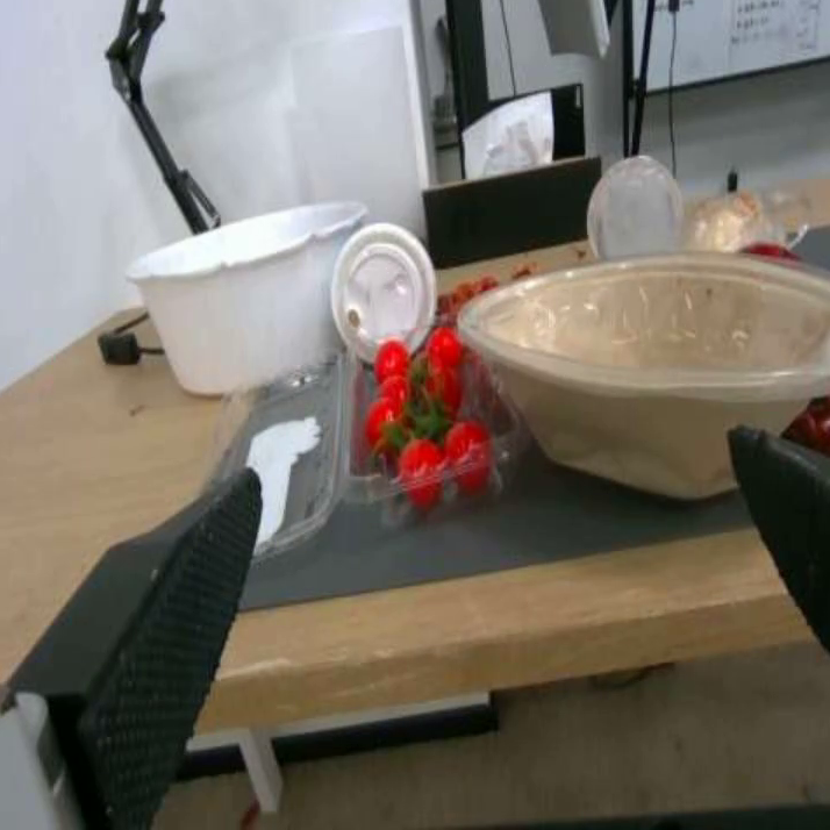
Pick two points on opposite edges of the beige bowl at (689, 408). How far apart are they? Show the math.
Physical span ≈ 12.6 cm
Opposite edges: (668, 256), (702, 497)
Span in the image = sqrt((702 - 668)^2 + (497 - 256)^2) = 243 px
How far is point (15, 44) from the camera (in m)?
0.731
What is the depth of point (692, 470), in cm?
25.3
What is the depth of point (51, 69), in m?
0.741
